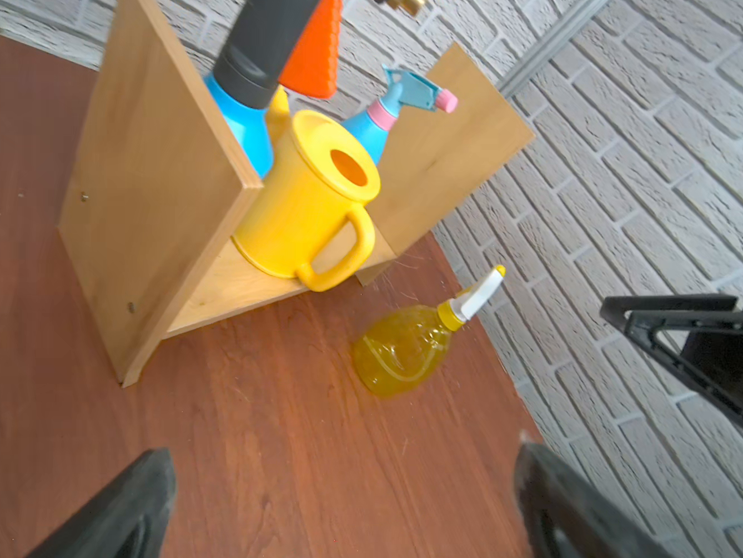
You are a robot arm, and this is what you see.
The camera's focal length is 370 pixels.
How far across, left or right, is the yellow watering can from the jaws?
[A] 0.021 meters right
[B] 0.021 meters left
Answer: [B] 0.021 meters left
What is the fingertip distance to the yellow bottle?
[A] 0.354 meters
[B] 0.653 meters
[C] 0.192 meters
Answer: [A] 0.354 meters
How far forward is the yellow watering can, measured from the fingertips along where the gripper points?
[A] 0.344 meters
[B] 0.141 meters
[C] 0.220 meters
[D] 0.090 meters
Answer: [C] 0.220 meters
